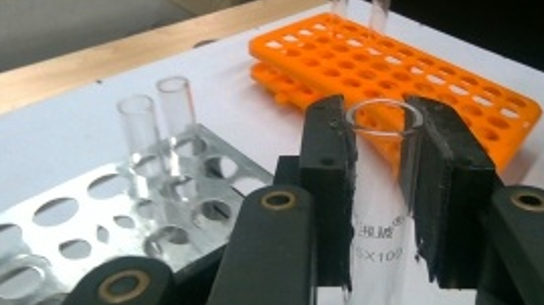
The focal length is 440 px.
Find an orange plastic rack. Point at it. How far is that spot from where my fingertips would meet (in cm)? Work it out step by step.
Where the fingertips would meet: at (370, 134), depth ≈ 11.2 cm
Orange plastic rack: at (324, 57), depth ≈ 40.5 cm
Ahead = object depth - fingertip depth = 40.5 - 11.2 = 29.3 cm
Right of the fingertips ≈ -1.6 cm
Down from the fingertips ≈ -6.6 cm
Total distance = √(ahead² + right² + down²) = √(29.3² + (-1.6)² + (-6.6)²) = 30.1 cm
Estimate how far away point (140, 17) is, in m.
2.006
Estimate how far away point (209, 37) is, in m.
0.546
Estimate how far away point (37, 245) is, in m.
0.176
